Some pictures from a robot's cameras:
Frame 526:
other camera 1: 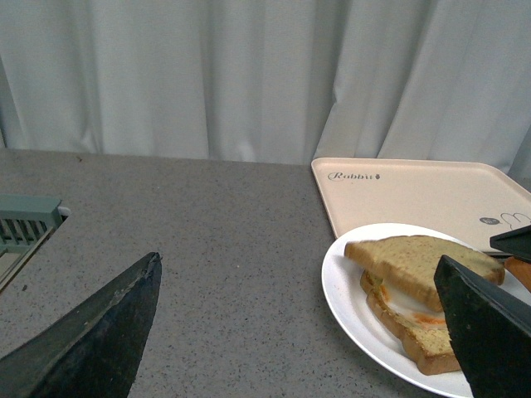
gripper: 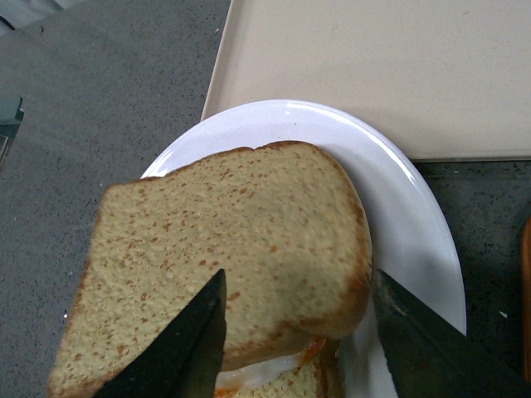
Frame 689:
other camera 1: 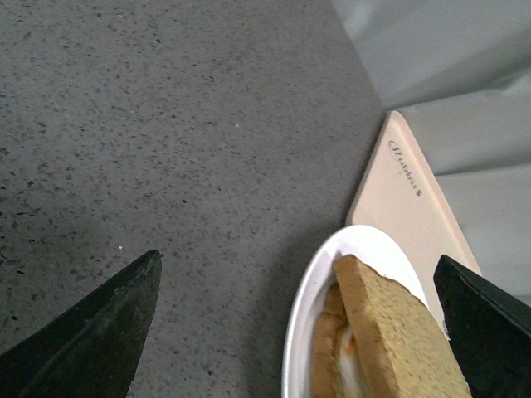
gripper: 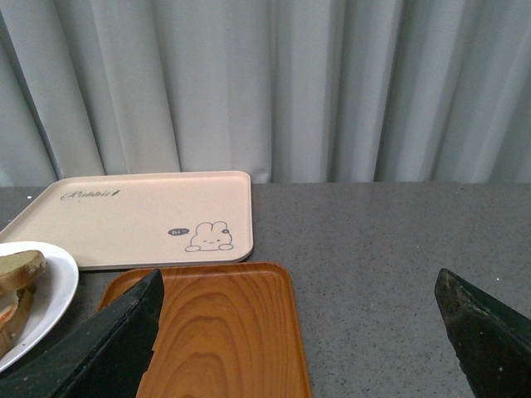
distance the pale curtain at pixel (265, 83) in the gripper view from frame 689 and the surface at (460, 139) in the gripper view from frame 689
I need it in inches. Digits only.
15.7

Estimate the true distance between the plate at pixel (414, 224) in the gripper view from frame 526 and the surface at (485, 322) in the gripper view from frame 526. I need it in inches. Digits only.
2.0

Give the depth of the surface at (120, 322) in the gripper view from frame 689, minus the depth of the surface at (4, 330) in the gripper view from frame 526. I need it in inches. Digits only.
-10.4

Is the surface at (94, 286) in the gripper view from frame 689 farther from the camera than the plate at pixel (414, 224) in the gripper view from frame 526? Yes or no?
yes

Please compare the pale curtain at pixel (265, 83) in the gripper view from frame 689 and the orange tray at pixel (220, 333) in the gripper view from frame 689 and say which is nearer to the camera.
orange tray

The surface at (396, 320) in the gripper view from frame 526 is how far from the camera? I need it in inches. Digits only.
3.3

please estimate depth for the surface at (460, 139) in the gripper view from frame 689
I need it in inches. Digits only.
25.3

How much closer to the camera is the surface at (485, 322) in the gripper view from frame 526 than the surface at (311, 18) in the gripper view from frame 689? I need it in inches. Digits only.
15.0

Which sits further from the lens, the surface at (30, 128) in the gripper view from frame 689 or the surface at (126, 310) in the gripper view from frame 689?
surface at (30, 128) in the gripper view from frame 689

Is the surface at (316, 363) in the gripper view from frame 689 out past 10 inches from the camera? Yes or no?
yes

